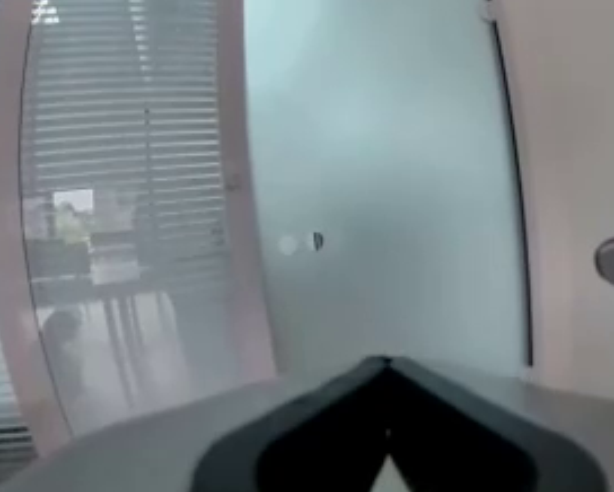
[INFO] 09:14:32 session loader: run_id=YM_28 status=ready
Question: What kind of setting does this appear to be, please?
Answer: An indoor space with glass panels

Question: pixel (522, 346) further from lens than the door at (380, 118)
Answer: Yes.

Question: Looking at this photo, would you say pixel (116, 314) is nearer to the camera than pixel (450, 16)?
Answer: Yes.

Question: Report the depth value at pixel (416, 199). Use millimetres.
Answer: 808

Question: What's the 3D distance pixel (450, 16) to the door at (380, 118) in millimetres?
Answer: 453

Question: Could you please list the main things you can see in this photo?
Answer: I can see a frosted panel with a small round fitting, a glass pane with blinds and reflections, pale frames, part of a rounded metallic object at the right edge, and dark gripper fingers.

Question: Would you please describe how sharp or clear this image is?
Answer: The image is rather soft and hazy, with little fine detail.

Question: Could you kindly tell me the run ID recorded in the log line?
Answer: The run ID recorded in the log line is YM_28.

